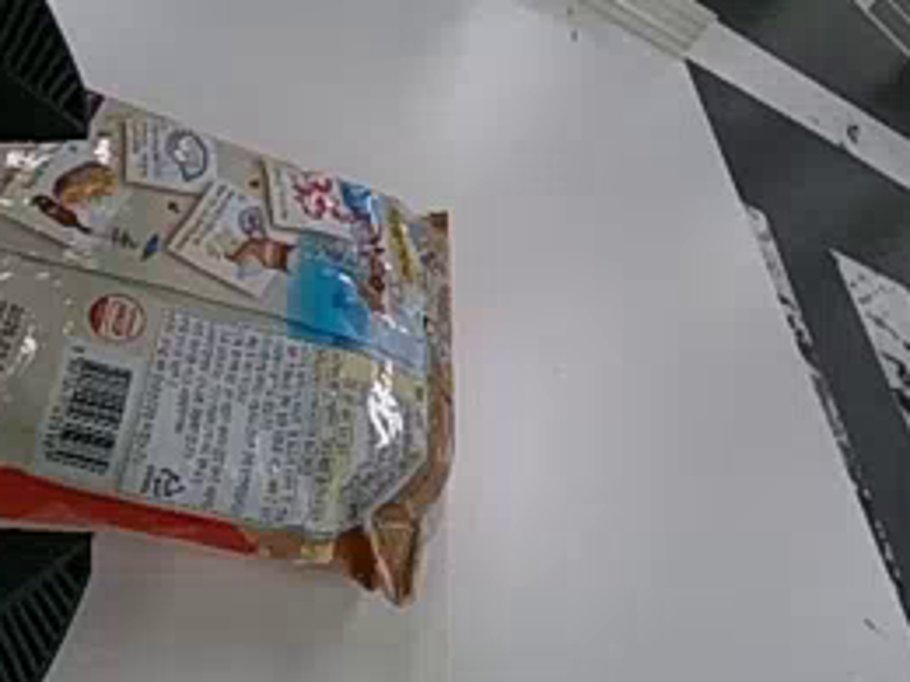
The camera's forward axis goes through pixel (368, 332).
Compute the position of the barcode relative to the camera in centimeters. Axis convention: x right, y down, z forward.
=> (-7.3, 2.2, 19.5)
